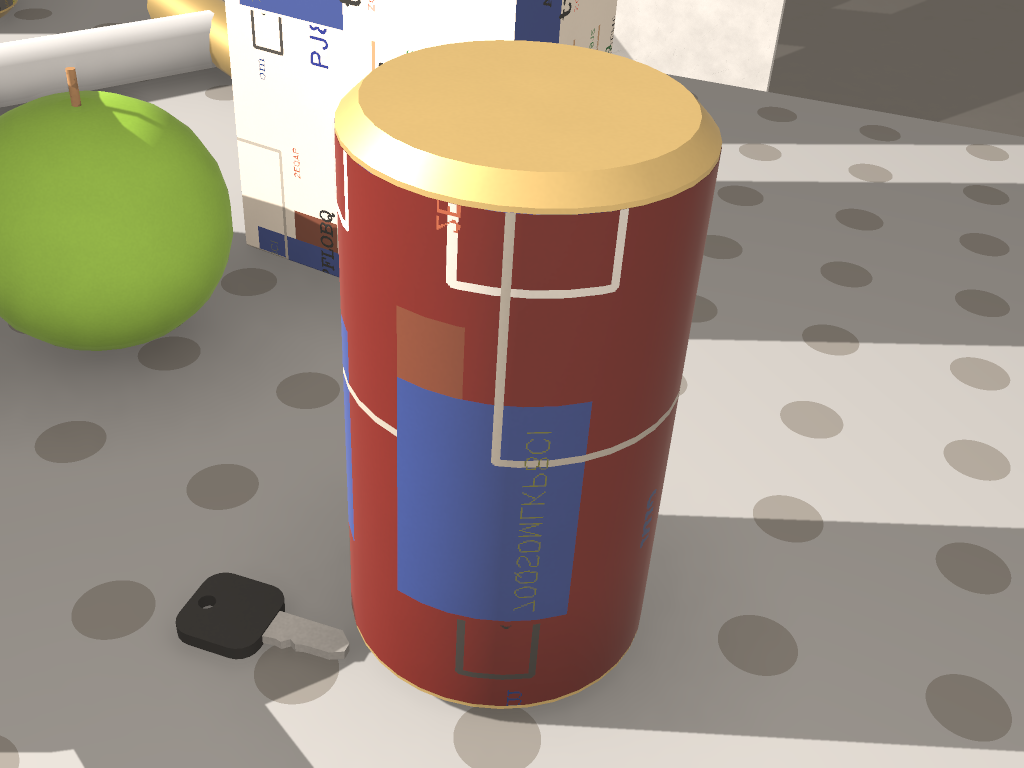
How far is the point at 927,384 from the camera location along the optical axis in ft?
1.142

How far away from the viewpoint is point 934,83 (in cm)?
316.8

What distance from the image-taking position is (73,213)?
293 millimetres

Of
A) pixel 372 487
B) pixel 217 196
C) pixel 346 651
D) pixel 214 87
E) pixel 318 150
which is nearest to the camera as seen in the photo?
pixel 372 487

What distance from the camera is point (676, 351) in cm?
20.3

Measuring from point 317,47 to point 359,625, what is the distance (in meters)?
0.177

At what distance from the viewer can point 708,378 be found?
34.4 centimetres

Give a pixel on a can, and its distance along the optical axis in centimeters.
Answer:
(513, 354), 18.4 centimeters

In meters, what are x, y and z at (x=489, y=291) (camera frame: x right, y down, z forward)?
(-0.004, -0.014, 0.178)

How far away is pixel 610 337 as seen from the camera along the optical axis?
0.186 m

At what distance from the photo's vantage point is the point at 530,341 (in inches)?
7.19

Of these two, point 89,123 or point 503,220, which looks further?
point 89,123

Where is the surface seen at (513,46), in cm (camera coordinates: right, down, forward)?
(0.0, -6.3, 21.4)

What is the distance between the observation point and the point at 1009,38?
3533mm

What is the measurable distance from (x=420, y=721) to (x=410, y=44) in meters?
0.185

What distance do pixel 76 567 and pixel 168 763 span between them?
2.45 inches

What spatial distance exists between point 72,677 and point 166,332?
0.391ft

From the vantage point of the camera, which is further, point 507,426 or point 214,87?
point 214,87
